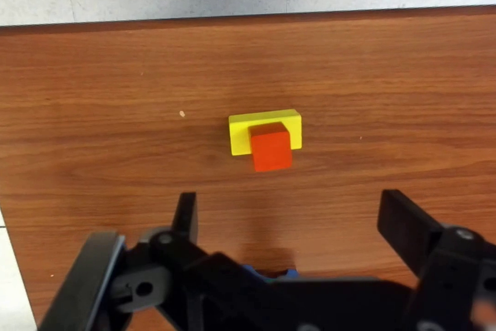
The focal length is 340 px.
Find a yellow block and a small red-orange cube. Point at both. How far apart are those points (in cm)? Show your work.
Yellow block: pixel (242, 121), depth ≈ 29.1 cm
Small red-orange cube: pixel (270, 134), depth ≈ 25.6 cm
Gap across the image ≈ 2.6 cm
Depth gap = 29.1 - 25.6 = 3.5 cm
Straight-line distance = √(gap across the image² + depth gap²) = √(2.6² + 3.5²) = 4.4 cm
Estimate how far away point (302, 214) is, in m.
0.35
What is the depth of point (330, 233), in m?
0.36
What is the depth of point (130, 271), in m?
0.11
